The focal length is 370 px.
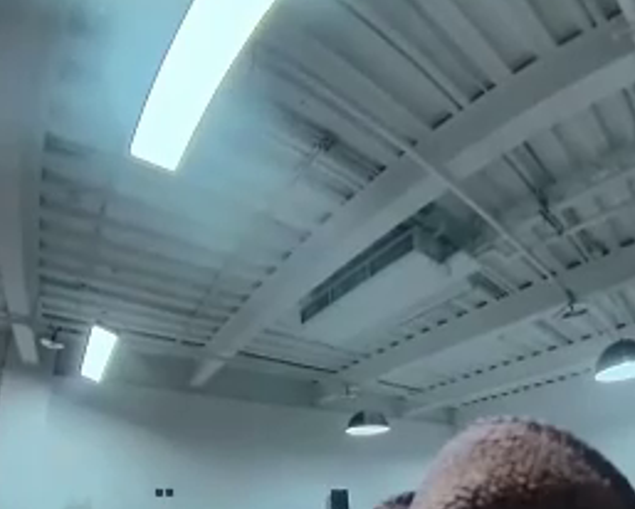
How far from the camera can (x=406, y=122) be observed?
2.07m

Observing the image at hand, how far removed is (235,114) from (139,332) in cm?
287.5

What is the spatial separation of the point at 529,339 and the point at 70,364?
551.5 centimetres

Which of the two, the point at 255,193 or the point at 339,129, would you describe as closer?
the point at 339,129

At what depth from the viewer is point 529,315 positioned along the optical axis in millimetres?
3078

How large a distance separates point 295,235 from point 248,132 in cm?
90.4

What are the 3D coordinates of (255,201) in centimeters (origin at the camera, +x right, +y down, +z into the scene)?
(-39.5, -34.5, 259.5)

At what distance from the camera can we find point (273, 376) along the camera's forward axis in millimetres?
5174

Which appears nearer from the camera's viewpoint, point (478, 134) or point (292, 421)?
point (478, 134)

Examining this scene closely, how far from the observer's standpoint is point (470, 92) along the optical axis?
1.88m

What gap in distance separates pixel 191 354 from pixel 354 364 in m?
2.06

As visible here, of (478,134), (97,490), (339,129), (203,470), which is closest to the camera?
(478,134)

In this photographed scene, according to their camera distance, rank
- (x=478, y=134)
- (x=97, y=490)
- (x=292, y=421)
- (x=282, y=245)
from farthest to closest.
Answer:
1. (x=292, y=421)
2. (x=97, y=490)
3. (x=282, y=245)
4. (x=478, y=134)

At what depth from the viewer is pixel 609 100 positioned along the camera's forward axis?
67.31 inches

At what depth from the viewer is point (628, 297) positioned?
3243 mm

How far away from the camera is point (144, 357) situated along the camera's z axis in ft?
14.63

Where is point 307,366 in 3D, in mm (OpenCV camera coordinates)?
(-168, 1469, 4953)

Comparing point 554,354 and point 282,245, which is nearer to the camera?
point 282,245

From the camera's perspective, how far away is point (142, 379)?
432.0cm

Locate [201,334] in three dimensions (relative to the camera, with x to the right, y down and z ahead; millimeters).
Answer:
(-1291, 813, 4152)

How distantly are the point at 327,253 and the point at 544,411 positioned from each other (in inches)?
208.46

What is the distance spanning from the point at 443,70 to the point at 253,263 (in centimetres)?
195.5

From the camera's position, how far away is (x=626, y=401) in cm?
422.5
